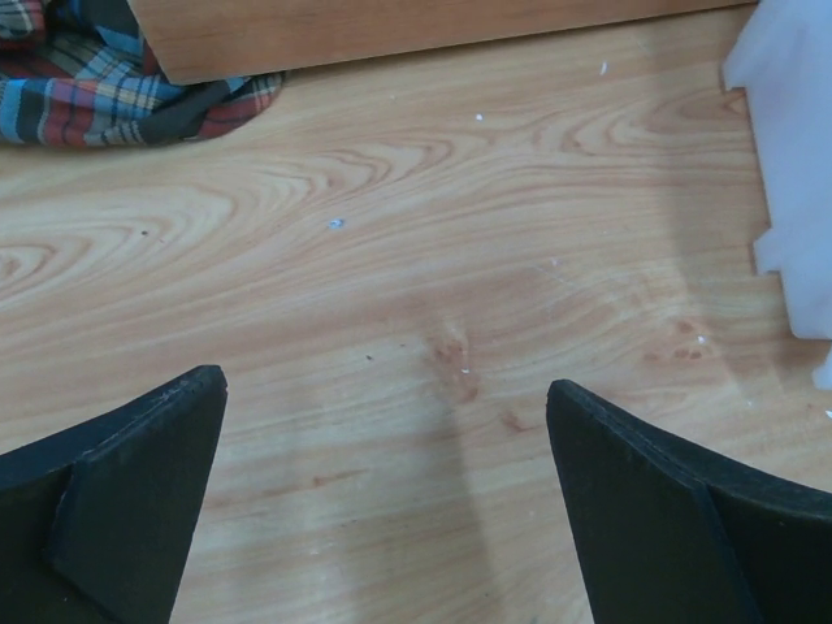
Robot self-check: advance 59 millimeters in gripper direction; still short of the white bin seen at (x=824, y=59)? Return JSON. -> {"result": true}
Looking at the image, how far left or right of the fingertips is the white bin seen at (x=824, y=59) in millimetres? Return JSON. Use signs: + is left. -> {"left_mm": -150}
